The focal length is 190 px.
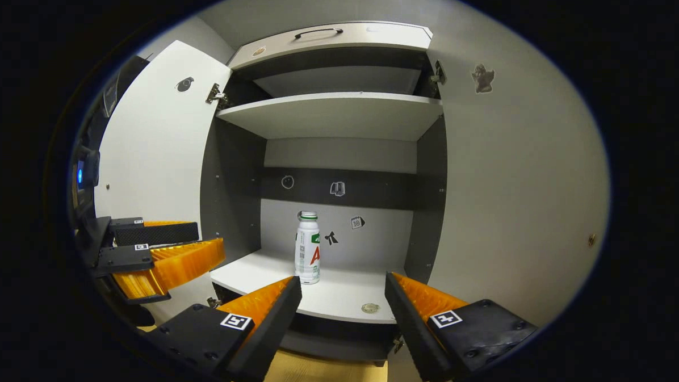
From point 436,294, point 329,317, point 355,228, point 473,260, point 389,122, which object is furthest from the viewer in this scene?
point 355,228

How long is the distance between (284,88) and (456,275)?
667 millimetres

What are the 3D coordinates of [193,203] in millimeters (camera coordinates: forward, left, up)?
(287, 307, -27)

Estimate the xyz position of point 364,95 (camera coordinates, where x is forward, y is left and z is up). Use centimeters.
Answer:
(27.4, -4.4, 18.9)

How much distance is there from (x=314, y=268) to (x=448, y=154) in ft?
1.222

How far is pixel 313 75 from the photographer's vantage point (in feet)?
1.304

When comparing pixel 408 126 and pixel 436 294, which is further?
pixel 408 126

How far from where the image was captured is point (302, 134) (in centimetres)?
50.7

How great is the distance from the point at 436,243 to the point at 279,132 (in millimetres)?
507

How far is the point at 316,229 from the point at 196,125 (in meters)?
0.372

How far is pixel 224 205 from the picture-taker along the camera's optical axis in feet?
1.297

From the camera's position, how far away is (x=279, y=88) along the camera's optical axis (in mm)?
469

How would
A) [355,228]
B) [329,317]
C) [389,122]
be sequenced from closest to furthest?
[329,317]
[389,122]
[355,228]

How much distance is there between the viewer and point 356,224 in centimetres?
50.8

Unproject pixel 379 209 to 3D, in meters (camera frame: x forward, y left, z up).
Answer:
(0.498, -0.113, -0.059)

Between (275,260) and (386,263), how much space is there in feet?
1.106

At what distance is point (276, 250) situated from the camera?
1.808ft

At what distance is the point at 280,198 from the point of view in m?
0.545

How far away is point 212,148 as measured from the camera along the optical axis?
33.3cm

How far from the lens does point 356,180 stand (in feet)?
1.666

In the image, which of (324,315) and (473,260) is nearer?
(473,260)

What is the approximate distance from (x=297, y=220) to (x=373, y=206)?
23.2 centimetres

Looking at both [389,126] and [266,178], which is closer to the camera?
[389,126]
